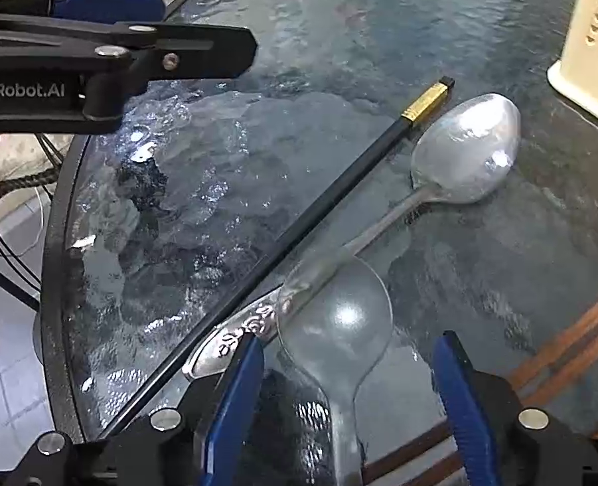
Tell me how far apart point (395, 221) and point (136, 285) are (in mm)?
103

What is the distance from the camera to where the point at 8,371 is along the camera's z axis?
2.772 feet

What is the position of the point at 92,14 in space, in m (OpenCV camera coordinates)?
(-0.100, -0.104, 0.152)

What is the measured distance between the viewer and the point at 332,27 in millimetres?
226

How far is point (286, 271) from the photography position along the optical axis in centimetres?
14.6

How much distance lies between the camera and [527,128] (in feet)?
0.554

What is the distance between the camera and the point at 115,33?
3.53 inches

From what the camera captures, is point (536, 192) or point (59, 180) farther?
point (59, 180)

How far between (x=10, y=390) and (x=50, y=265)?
1000mm

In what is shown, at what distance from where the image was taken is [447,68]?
0.644ft

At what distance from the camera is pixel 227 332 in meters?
0.134

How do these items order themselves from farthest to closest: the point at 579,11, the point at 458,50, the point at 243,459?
the point at 458,50
the point at 579,11
the point at 243,459

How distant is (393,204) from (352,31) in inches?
5.11

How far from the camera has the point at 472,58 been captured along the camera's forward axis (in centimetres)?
19.9

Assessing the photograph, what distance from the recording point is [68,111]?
90 mm

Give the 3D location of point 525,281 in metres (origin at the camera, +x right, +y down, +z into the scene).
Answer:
(0.082, 0.014, 0.132)

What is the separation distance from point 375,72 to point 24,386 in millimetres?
1073

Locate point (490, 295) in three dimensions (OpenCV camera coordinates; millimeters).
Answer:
(67, 19, 132)

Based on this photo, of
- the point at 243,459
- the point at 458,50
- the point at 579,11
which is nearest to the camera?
the point at 243,459

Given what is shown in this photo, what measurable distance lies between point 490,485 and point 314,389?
7.1 centimetres

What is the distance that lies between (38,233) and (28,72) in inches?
43.70

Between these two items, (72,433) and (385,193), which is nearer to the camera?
(72,433)

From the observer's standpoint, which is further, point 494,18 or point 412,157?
point 494,18
